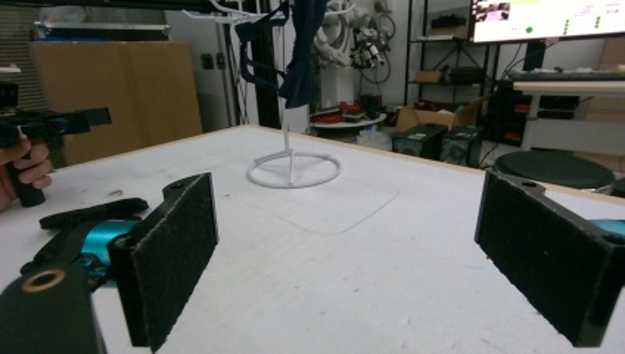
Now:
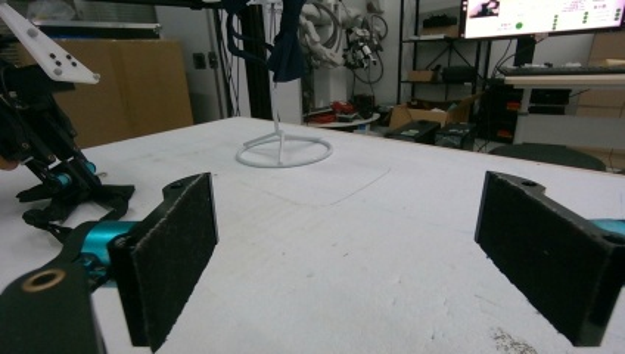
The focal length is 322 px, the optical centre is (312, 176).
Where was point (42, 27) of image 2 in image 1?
[53, 29]
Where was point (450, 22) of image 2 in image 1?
[459, 23]
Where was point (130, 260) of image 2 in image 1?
on the gripper
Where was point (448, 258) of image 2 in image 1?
[456, 297]
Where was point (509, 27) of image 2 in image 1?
[519, 31]
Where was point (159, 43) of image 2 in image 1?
[168, 45]
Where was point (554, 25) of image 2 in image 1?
[566, 30]
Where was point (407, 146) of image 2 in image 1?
[415, 165]
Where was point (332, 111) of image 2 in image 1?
[339, 111]
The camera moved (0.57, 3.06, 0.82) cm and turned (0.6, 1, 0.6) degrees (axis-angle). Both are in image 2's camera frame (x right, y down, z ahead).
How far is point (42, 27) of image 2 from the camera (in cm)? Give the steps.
Match in image 1: (53, 29)
Lens distortion: small
With the camera's turn undone = (53, 29) rotated by (-0.6, -1, -0.6) degrees = (43, 34)
Shift in y = 34 − 27 = 7 px, too small to triangulate
Estimated depth ≈ 160.9 cm
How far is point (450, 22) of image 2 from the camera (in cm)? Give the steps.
Match in image 1: (459, 23)
Lens distortion: small
With the camera's turn undone = (459, 23) rotated by (-0.6, -1, -0.6) degrees = (450, 27)
Shift in y = 27 − 22 = 5 px, too small to triangulate
Estimated depth ≈ 281.0 cm
